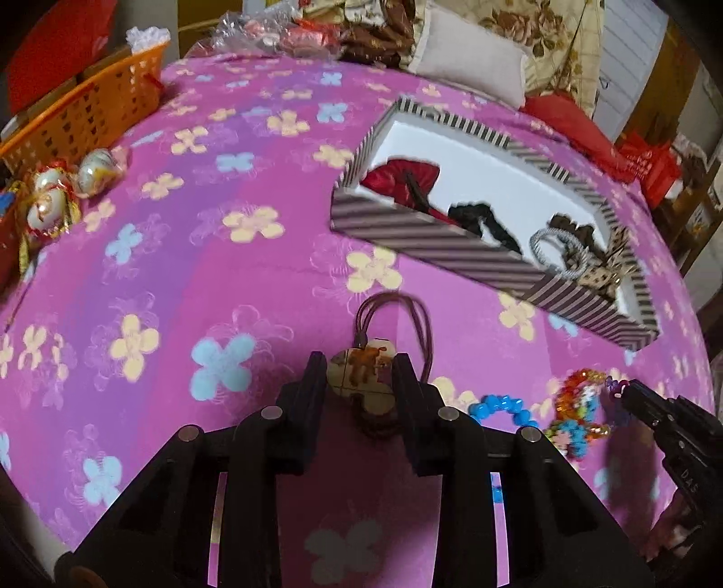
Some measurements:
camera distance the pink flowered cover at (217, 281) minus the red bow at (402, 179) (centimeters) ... -4.9
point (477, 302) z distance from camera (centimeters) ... 17.5
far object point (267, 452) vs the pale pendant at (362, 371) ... pale pendant at (362, 371)
